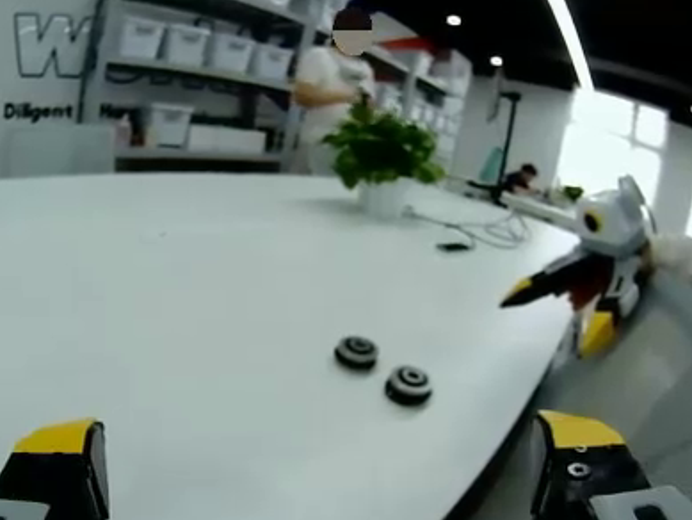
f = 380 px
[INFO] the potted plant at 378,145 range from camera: 38.3 inches
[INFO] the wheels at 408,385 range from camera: 12.8 inches
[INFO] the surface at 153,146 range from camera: 83.9 inches
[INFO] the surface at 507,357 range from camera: 17.5 inches
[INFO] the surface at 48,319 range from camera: 11.8 inches
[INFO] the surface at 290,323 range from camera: 16.8 inches
